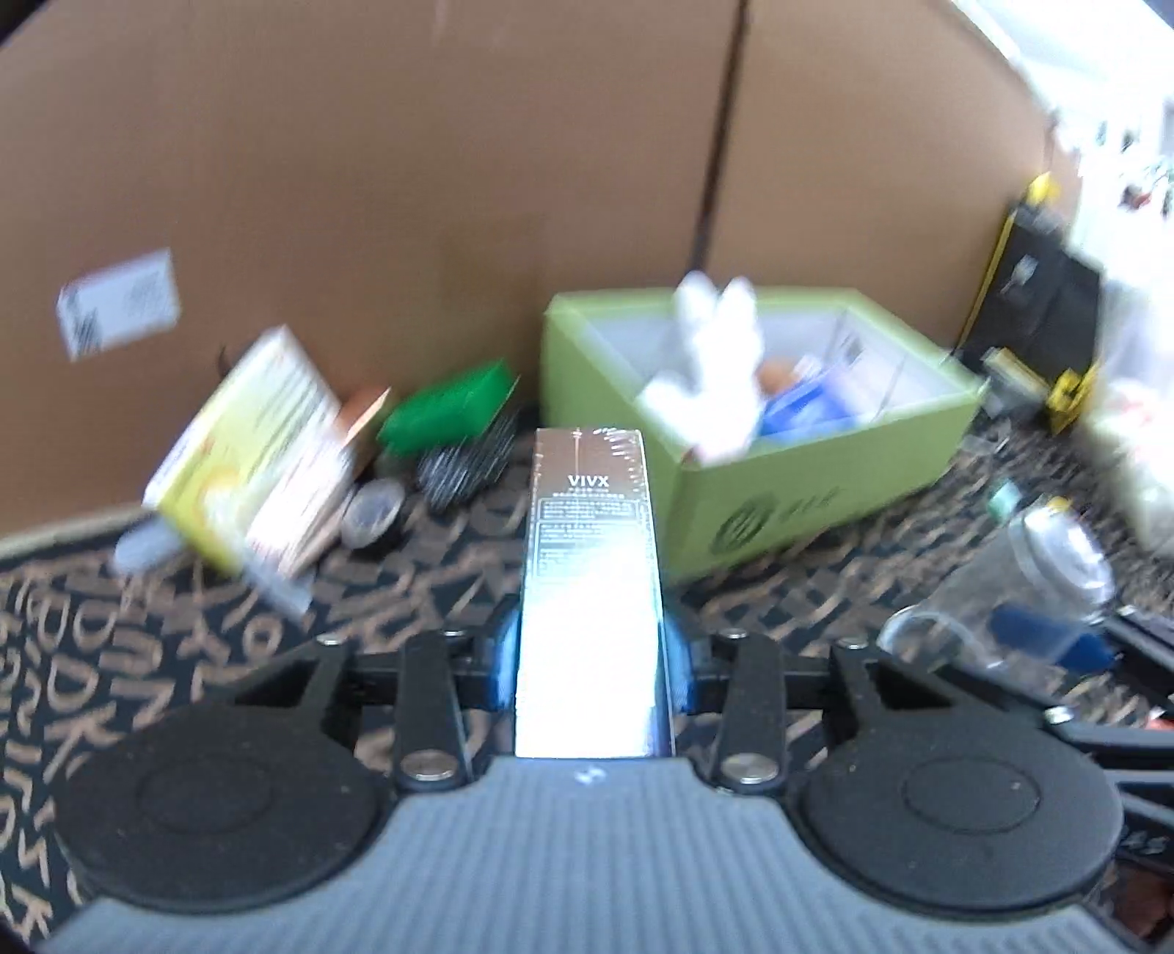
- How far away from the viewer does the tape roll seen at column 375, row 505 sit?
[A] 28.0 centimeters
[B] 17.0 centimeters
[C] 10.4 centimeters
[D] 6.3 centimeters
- A
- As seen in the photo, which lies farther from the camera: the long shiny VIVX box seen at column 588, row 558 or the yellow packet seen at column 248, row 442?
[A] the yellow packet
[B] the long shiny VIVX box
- A
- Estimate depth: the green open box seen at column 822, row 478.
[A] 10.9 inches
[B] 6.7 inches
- A
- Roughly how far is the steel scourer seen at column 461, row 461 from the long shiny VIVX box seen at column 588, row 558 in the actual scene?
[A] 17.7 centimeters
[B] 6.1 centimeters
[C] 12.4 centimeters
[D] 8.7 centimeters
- A
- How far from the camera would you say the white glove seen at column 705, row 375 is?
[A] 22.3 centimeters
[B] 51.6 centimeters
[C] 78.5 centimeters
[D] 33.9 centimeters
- D
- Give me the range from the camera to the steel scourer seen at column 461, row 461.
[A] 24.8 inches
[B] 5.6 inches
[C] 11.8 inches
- C
